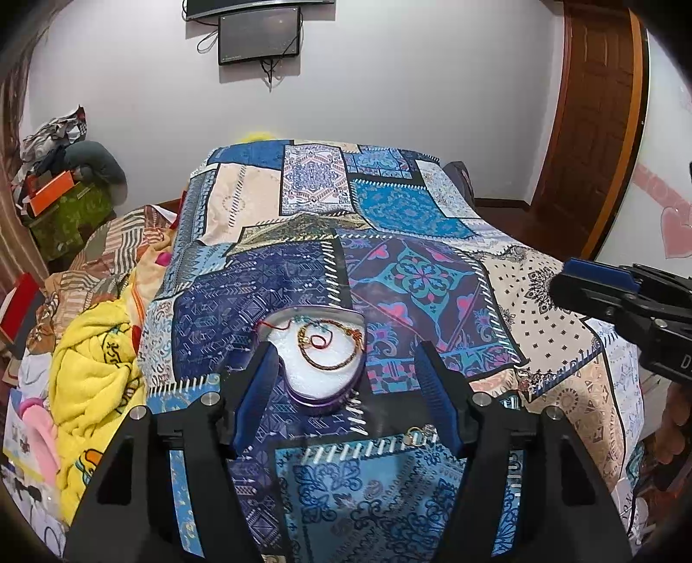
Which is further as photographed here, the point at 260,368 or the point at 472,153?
the point at 472,153

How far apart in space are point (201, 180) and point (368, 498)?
67.3 cm

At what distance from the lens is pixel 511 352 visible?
268 mm

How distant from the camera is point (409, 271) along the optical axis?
0.323m

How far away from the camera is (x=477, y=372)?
246mm

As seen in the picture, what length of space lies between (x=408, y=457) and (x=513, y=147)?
83.82 inches

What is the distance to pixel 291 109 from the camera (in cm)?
116.7

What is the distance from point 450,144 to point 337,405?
172.8 cm

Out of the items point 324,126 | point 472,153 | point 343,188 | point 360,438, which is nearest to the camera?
point 360,438

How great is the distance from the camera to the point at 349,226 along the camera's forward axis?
1.432 feet

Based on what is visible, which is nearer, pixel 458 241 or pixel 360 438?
pixel 360 438

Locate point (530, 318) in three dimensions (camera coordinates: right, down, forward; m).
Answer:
(0.250, 0.053, 0.296)

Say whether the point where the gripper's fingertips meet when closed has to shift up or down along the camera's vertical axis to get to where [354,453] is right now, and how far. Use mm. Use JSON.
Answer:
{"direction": "down", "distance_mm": 101}

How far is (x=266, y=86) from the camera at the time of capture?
3.424 ft

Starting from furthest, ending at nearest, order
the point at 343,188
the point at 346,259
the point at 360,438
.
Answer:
1. the point at 343,188
2. the point at 346,259
3. the point at 360,438

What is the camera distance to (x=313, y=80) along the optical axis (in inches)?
42.40

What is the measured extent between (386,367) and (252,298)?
15.6 cm

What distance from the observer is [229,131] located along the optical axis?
45.41 inches

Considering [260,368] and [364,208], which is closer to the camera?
[260,368]

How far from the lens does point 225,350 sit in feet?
0.768

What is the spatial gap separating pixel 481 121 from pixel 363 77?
0.841 metres

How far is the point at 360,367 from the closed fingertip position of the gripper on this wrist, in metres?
0.092

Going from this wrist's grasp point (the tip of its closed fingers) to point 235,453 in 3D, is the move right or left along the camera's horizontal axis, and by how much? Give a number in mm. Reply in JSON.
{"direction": "left", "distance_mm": 32}

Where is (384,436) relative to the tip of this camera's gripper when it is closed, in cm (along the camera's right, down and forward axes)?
(3.1, 9.5, 5.9)

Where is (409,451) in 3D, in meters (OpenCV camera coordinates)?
(0.051, 0.141, 0.179)

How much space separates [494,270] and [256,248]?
1.108 ft

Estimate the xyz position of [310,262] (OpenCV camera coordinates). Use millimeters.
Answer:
(-44, -19, 316)
